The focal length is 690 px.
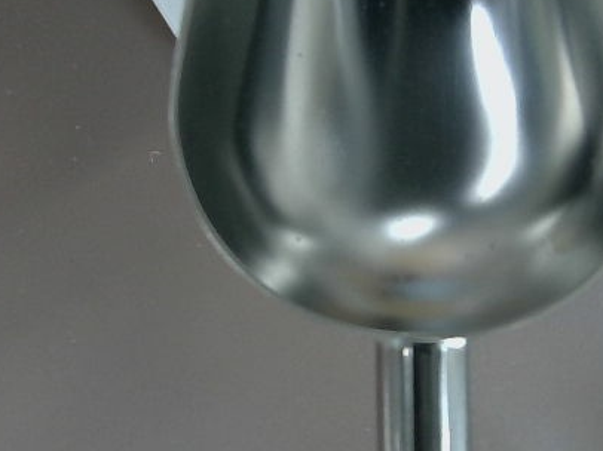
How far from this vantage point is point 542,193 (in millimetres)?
125

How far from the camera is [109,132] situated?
1.000 ft

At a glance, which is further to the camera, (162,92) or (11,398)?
(11,398)

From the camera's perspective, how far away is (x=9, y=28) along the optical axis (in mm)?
290

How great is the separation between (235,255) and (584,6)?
0.109 m

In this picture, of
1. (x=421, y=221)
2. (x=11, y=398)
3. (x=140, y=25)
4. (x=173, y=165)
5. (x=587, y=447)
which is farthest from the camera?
(x=587, y=447)

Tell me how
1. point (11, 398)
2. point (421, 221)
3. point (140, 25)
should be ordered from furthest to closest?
point (11, 398), point (140, 25), point (421, 221)

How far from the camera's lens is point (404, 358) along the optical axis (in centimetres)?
10.8

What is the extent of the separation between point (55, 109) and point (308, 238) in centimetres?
21.2

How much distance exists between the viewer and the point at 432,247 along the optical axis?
11.9cm

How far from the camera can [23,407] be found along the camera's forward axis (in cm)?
35.1

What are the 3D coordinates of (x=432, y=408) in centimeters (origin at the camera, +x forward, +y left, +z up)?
(10.5, -2.1, -2.9)

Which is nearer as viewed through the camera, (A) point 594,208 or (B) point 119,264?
(A) point 594,208

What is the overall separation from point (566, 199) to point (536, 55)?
0.028 metres

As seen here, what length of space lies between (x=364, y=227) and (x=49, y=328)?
0.258 metres

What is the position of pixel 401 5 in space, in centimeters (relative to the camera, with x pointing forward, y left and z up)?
(12.1, -1.8, 3.8)

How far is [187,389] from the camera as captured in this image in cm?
35.0

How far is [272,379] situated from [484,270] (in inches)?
9.59

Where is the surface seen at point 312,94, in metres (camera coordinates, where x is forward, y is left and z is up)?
(0.123, -0.002, 0.023)

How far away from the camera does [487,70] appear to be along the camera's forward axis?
12.1 centimetres

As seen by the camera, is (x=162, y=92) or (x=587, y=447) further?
(x=587, y=447)

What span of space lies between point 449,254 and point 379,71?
0.034 metres

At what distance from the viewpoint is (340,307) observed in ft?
0.408
